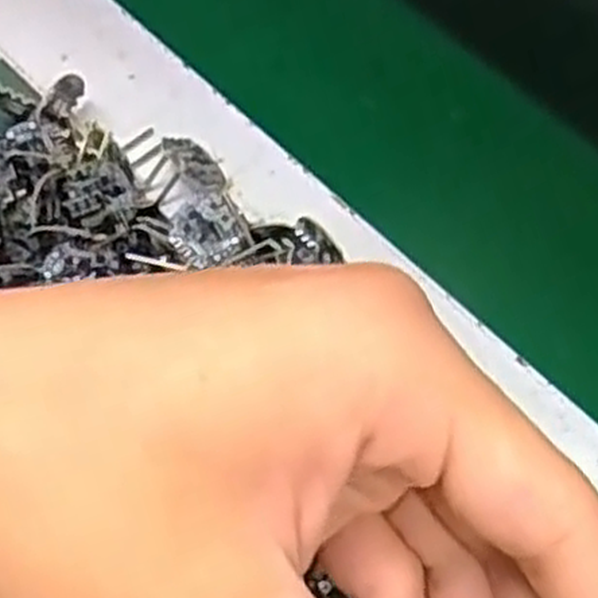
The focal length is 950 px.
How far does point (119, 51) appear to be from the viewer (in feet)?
1.24

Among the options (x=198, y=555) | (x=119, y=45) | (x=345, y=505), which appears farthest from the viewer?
(x=119, y=45)

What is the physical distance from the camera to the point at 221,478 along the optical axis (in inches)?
5.34

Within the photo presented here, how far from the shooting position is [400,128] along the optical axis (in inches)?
16.05

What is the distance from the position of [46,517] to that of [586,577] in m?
0.08

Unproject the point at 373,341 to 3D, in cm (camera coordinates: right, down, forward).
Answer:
(1.1, 0.6, 13.8)

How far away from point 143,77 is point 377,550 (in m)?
0.25

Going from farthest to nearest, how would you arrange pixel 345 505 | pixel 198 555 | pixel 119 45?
pixel 119 45 > pixel 345 505 > pixel 198 555

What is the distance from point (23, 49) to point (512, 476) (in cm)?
30.8

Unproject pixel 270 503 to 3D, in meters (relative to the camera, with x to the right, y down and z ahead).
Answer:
(-0.004, 0.030, 0.138)

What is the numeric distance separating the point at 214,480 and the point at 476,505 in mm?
40

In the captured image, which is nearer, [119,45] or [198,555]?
[198,555]

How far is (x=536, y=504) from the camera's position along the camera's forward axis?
5.56 inches

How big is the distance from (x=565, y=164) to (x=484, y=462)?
249 millimetres

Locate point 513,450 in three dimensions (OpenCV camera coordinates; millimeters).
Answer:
(32, 23, 140)

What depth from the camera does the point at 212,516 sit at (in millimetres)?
135

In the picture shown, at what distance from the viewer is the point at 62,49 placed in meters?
0.38

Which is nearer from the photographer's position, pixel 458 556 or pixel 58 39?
pixel 458 556

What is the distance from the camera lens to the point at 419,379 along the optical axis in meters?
0.14

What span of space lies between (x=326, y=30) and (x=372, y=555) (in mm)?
305

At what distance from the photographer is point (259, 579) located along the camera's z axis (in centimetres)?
13.5

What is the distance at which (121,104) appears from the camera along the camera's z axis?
0.37 m
